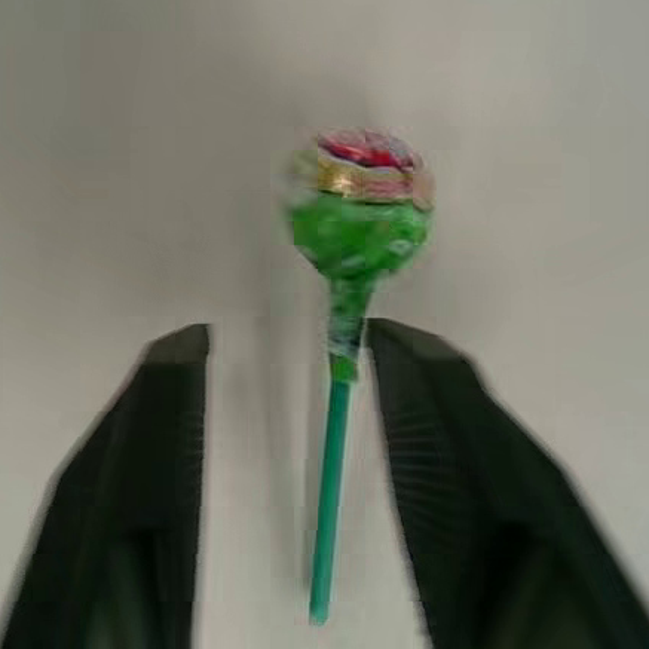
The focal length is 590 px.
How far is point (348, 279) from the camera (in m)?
0.10
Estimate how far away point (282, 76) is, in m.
0.11
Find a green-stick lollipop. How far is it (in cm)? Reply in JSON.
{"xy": [361, 210], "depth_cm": 9.3}
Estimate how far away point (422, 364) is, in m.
0.08
